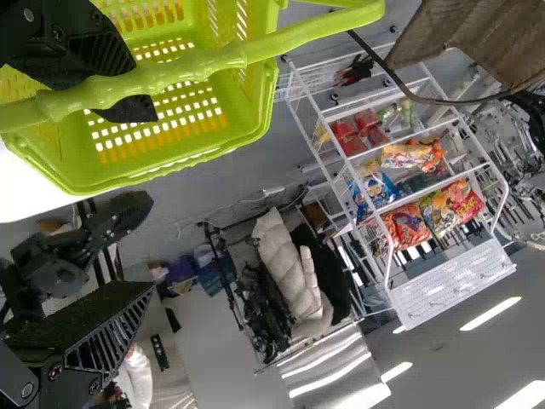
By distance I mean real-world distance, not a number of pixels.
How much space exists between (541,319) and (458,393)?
180.2cm

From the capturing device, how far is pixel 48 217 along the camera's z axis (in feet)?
7.034

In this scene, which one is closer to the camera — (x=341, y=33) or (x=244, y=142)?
(x=244, y=142)

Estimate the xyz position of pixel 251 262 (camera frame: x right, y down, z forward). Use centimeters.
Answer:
(-20.0, 61.2, 332.6)

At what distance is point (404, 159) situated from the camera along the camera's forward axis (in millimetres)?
1652

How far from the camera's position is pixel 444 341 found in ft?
18.045

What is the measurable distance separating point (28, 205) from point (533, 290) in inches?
281.22

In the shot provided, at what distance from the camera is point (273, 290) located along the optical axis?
10.943 feet

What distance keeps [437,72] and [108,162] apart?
112.09 inches

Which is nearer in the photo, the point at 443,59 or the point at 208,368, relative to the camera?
the point at 443,59

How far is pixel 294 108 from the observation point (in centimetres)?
217.3

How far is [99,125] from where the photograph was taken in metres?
0.425

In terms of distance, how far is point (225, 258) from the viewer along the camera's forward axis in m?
3.825

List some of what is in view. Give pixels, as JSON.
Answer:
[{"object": "handle", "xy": [195, 66]}]

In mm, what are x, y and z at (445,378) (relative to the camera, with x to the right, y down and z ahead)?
(2265, 2313, 4310)

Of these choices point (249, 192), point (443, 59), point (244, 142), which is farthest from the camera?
point (249, 192)

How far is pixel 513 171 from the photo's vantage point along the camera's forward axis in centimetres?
295.5

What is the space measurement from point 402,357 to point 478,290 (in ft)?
15.719
